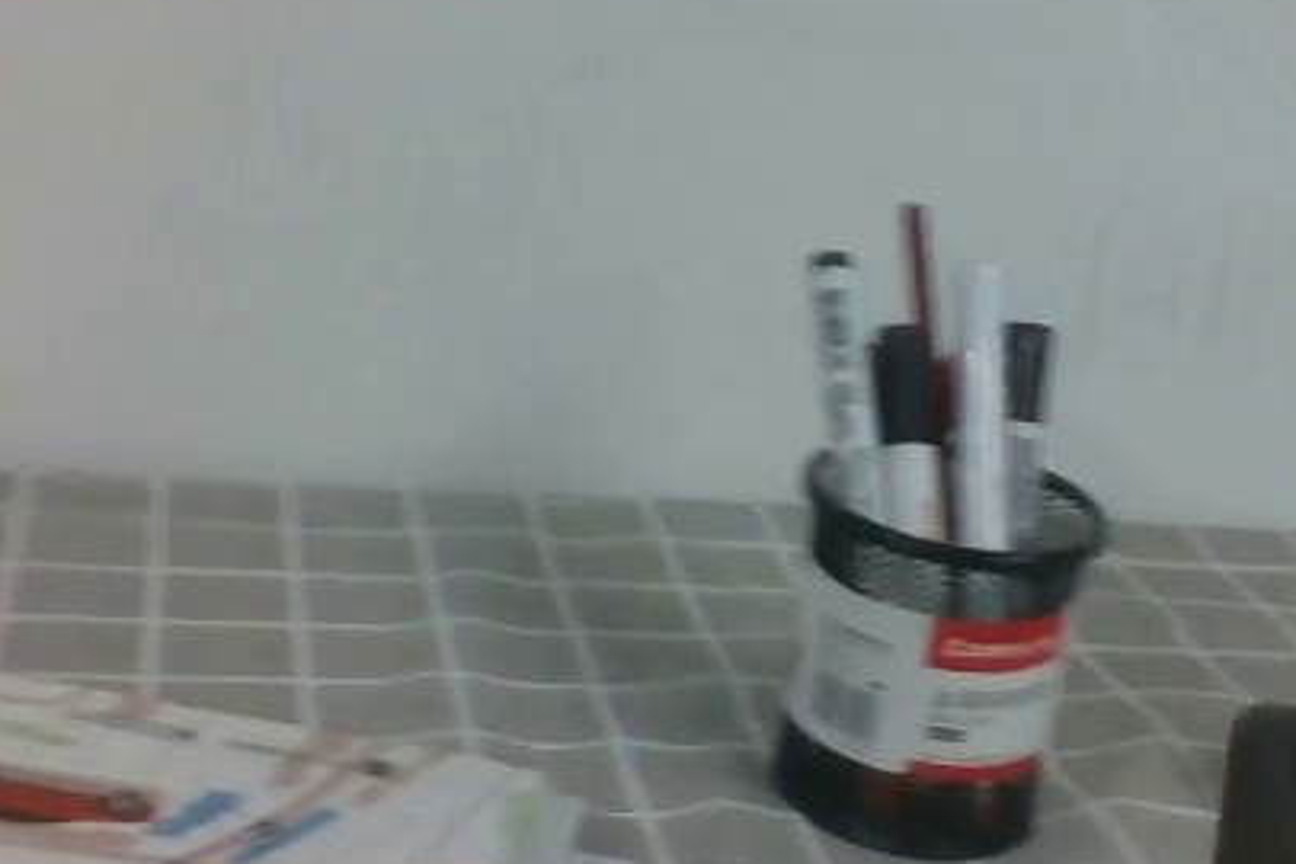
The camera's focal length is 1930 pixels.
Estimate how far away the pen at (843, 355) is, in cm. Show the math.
Actual size ≈ 7.8 cm
Opposite edges: (830, 255), (864, 516)
Size in pixels = sqrt((864 - 830)^2 + (516 - 255)^2) = 263 px
Distance = focal length * actual size / size in pixels = 1930 * 7.8 / 263 = 57.2 cm
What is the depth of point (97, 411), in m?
0.736
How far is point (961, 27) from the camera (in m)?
0.741
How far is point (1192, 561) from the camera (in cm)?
78.7
